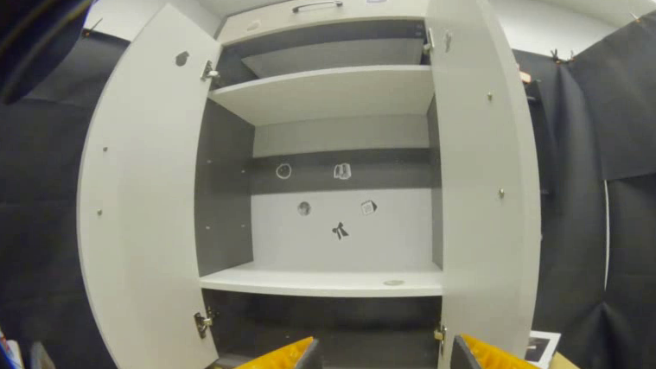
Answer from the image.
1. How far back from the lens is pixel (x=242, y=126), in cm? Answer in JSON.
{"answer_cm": 72.1}
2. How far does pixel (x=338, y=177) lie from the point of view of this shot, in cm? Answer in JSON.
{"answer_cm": 74.3}
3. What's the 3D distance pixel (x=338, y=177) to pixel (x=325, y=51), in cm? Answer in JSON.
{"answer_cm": 38.3}
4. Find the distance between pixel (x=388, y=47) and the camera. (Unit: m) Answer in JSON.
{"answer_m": 0.590}
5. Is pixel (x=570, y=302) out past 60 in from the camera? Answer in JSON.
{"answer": false}
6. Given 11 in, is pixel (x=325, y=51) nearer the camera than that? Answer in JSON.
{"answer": false}
